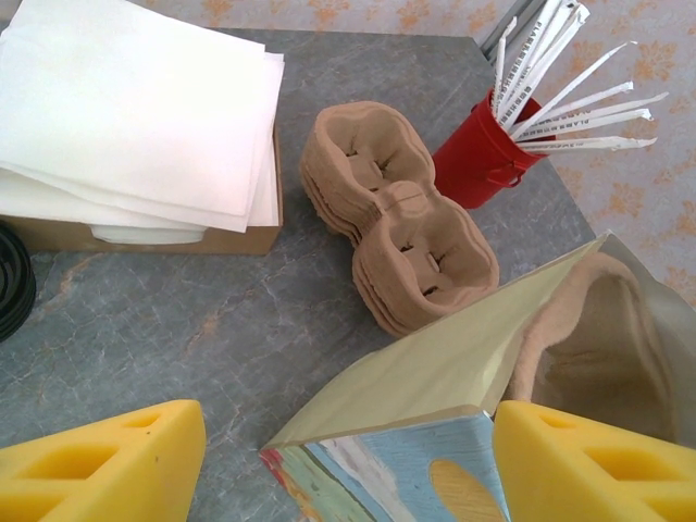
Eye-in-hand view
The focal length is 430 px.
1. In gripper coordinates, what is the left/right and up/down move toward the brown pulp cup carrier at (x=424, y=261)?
7.1 centimetres right / 10.1 centimetres down.
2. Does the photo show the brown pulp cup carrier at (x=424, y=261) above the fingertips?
Yes.
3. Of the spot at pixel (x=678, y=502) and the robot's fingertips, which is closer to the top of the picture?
The robot's fingertips.
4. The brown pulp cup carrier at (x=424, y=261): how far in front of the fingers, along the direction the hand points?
About 29.1 centimetres.
